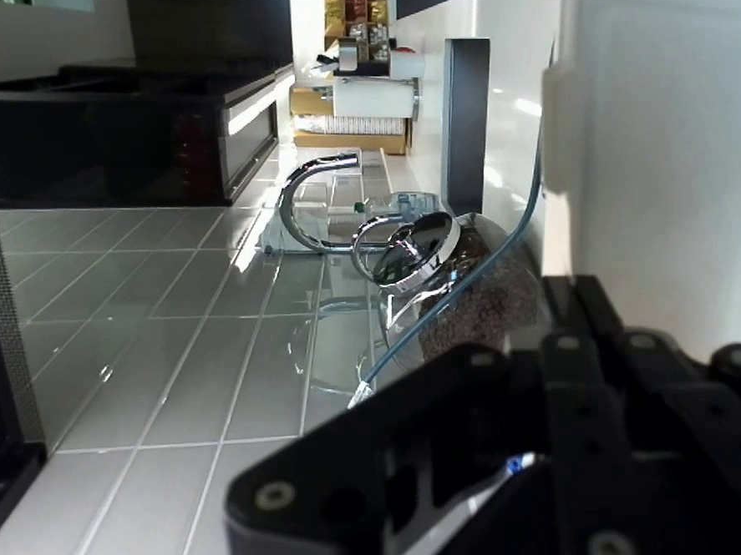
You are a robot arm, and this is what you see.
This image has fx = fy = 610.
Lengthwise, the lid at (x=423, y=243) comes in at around 12.5 centimetres.
